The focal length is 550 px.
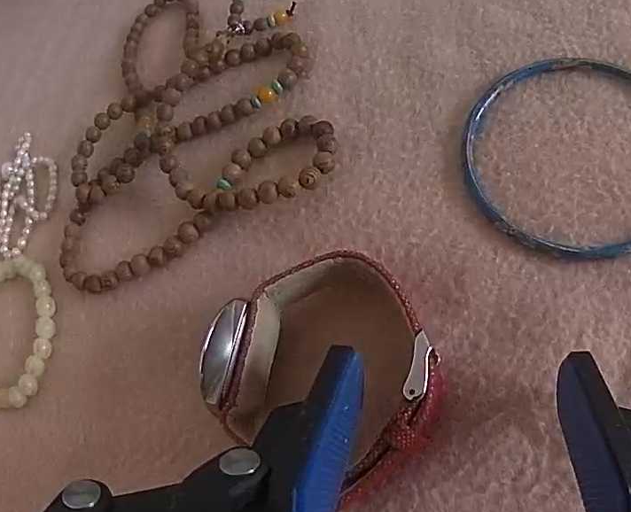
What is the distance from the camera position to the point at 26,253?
20.7cm

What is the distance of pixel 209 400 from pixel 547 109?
129 millimetres

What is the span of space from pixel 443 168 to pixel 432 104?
25mm

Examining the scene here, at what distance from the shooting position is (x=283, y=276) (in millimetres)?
141

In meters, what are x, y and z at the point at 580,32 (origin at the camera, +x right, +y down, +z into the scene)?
(0.088, -0.078, 0.160)

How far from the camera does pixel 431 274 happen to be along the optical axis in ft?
0.48

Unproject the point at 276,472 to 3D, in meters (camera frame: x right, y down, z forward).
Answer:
(-0.007, 0.034, 0.081)

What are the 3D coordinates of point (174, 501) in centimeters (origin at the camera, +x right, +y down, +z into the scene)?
(-2.3, 3.7, 7.6)

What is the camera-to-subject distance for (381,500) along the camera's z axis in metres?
0.13

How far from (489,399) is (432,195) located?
61 mm

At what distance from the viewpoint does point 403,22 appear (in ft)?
0.61

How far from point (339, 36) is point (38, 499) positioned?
201mm

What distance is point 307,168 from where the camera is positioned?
16.3cm

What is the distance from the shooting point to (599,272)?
0.13m

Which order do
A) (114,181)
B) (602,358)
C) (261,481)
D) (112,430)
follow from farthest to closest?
(114,181), (112,430), (602,358), (261,481)

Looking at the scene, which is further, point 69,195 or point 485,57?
point 69,195

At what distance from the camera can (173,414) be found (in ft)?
0.51

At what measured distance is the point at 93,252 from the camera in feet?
0.63

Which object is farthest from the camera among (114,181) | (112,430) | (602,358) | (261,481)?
(114,181)

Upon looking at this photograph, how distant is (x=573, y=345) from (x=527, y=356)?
0.040 feet

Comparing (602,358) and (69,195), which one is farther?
(69,195)

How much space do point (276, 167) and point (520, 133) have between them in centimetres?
7.9

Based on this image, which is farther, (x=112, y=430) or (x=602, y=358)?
(x=112, y=430)
